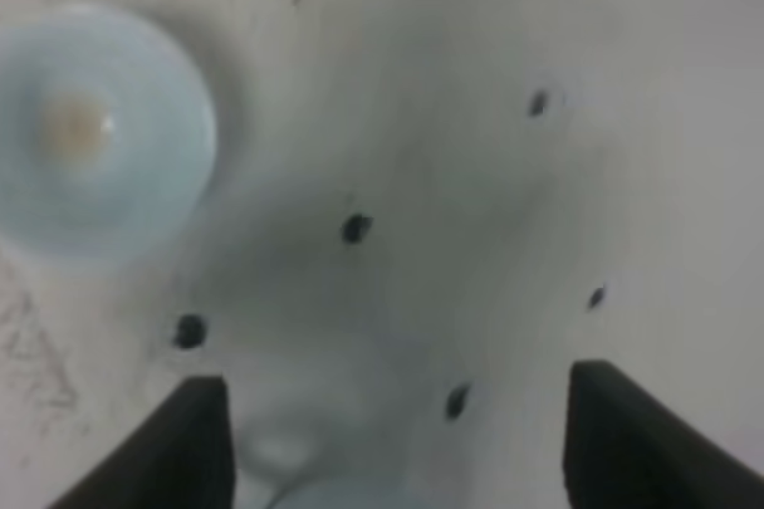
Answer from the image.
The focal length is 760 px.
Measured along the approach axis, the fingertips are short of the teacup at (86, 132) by 9.2 cm.
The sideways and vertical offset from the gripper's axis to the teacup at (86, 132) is 7.6 cm left and 1.7 cm up.
